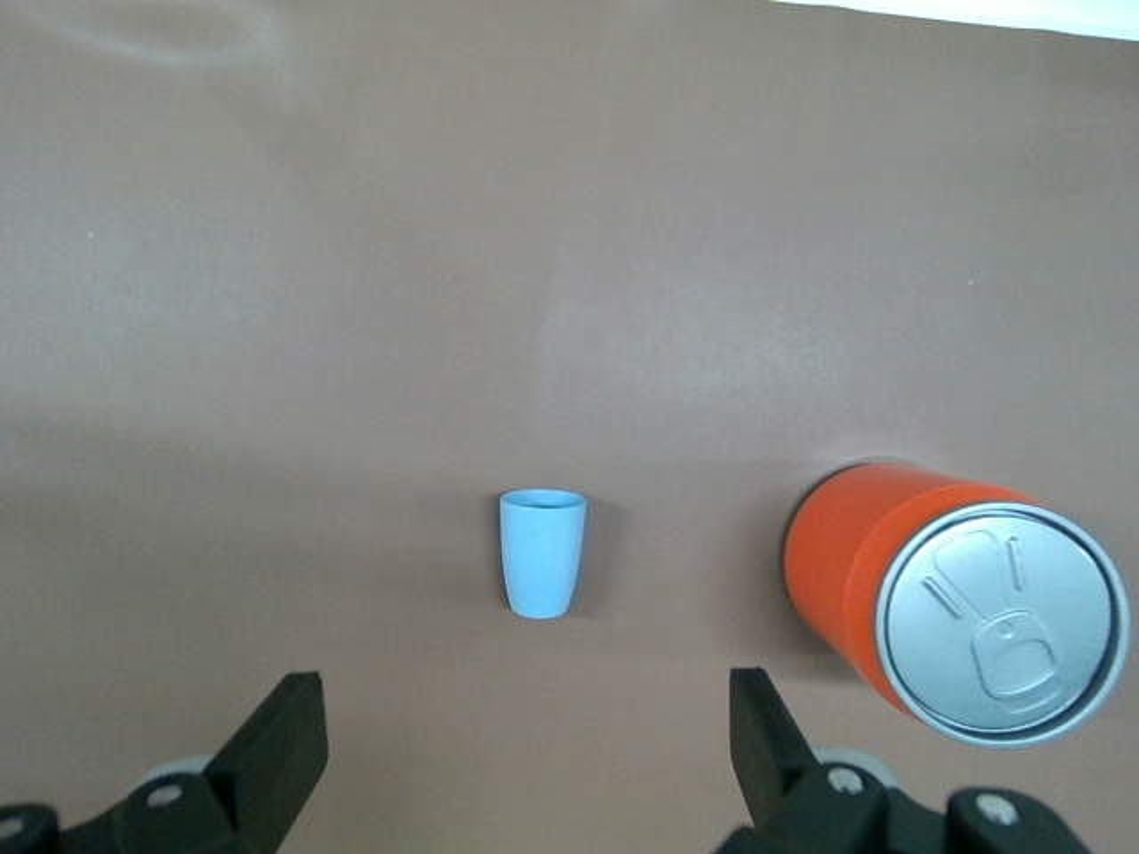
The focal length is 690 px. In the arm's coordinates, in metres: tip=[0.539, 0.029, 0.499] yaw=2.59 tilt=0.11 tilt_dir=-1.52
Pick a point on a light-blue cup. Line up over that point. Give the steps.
Light-blue cup: pixel (543, 520)
Going straight down, the gripper lands at: (591, 478)
Offset right in the image ~ -0.040 m
Offset up in the image ~ -0.029 m
Image right, in the arm's axes = (cos(yaw), sin(yaw)) = (cos(2.59), sin(2.59)) = (-0.852, 0.524)
Image up, in the arm's axes = (-sin(yaw), cos(yaw)) = (-0.524, -0.852)
Move = offset right * image right + offset up * image up = -0.040 * (-0.852, 0.524) + (-0.029) * (-0.524, -0.852) = (0.049, 0.004) m
Target = tip + move = (0.539, 0.029) + (0.049, 0.004) = (0.588, 0.033) m
Length of the move = sqrt(0.049**2 + 0.004**2) = 0.049 m
Lined up to begin with (within 0.02 m)? 0.049 >= 0.02, so no
